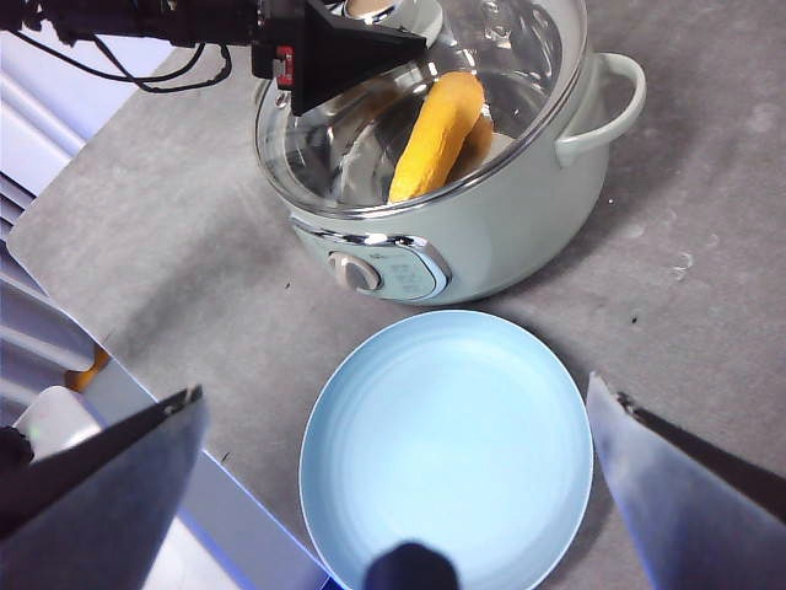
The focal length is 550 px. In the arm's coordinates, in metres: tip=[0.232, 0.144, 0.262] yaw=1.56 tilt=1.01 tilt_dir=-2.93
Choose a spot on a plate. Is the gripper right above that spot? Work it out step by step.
Plate: pixel (448, 441)
Going straight down, the gripper lands at: (534, 562)
Gap right in the picture ≈ -0.049 m
Gap up in the picture ≈ 0.078 m
Picture right, in the arm's axes = (cos(yaw), sin(yaw)) = (cos(1.56), sin(1.56)) = (0.011, 1.000)
Picture up, in the arm's axes = (-sin(yaw), cos(yaw)) = (-1.000, 0.011)
Move = gap right · picture right + gap up · picture up = -0.049 · (0.011, 1.000) + 0.078 · (-1.000, 0.011) = (-0.079, -0.048) m
Goal = tip + move = (0.232, 0.144) + (-0.079, -0.048) = (0.153, 0.096) m
Length of the move = √((-0.079)² + (-0.048)²) = 0.092 m
Lined up (within 0.02 m)? 0.092 ≥ 0.02, so no
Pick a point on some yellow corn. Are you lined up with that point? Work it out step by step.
Yellow corn: pixel (448, 116)
Going straight down, the gripper lands at: (534, 562)
Gap right in the picture ≈ -0.013 m
Gap up in the picture ≈ 0.293 m
Picture right, in the arm's axes = (cos(yaw), sin(yaw)) = (cos(1.56), sin(1.56)) = (0.011, 1.000)
Picture up, in the arm's axes = (-sin(yaw), cos(yaw)) = (-1.000, 0.011)
Move = gap right · picture right + gap up · picture up = -0.013 · (0.011, 1.000) + 0.293 · (-1.000, 0.011) = (-0.293, -0.010) m
Goal = tip + move = (0.232, 0.144) + (-0.293, -0.010) = (-0.061, 0.134) m
Length of the move = √((-0.293)² + (-0.010)²) = 0.293 m
Lined up (within 0.02 m)? 0.293 ≥ 0.02, so no
